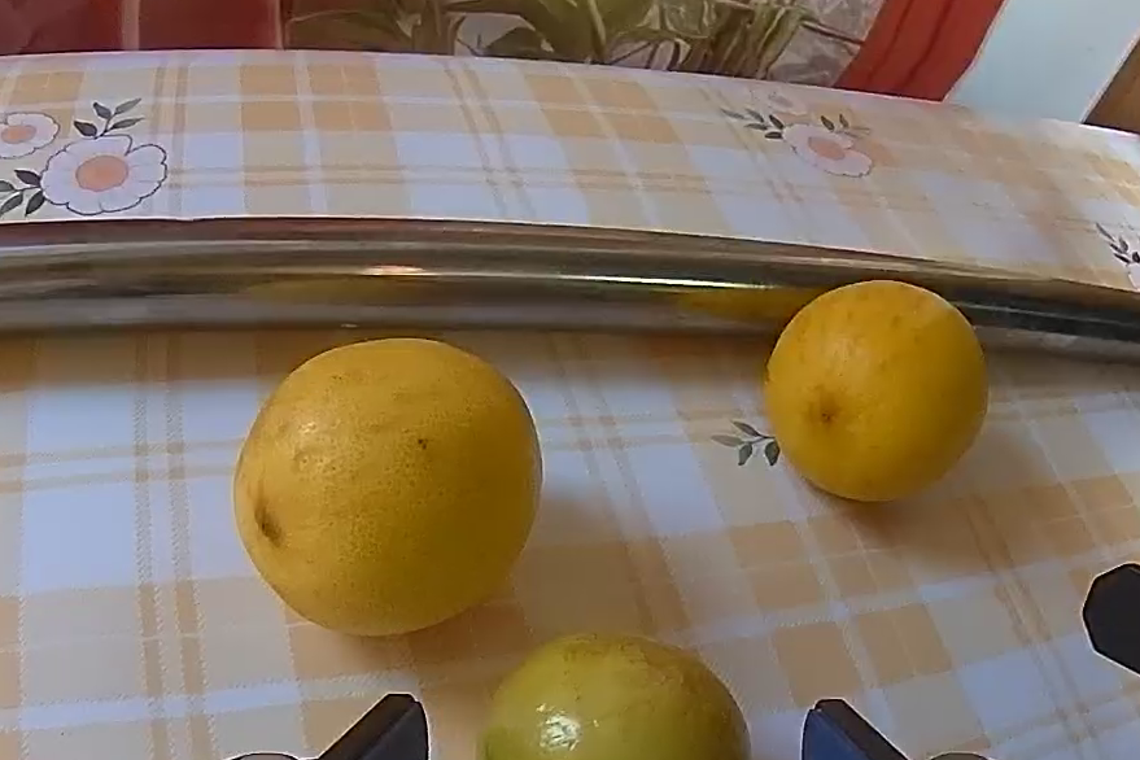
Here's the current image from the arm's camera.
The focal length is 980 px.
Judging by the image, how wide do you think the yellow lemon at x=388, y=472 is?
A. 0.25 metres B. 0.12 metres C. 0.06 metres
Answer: C. 0.06 metres
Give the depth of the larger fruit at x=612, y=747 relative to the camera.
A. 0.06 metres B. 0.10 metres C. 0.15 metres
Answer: C. 0.15 metres
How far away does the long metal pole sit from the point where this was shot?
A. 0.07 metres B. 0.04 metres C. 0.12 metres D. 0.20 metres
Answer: D. 0.20 metres
